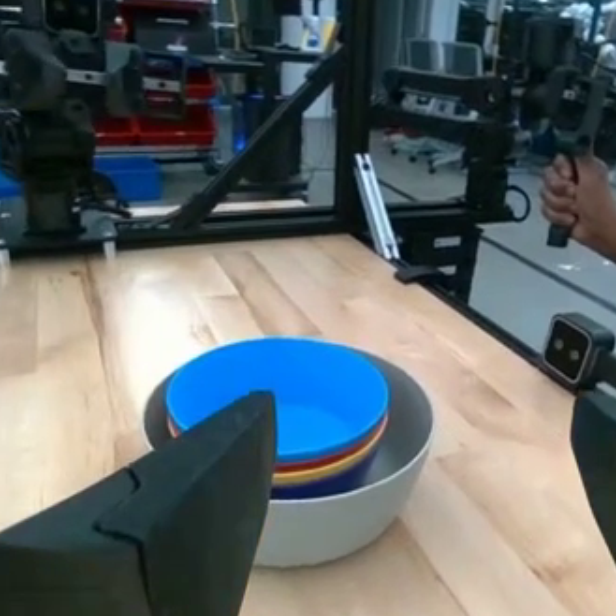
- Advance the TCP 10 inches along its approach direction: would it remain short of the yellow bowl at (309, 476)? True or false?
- False.
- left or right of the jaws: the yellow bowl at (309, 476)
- Left.
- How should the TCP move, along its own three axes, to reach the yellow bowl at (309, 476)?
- Left 1.6 inches, down 4.3 inches, forward 5.6 inches.
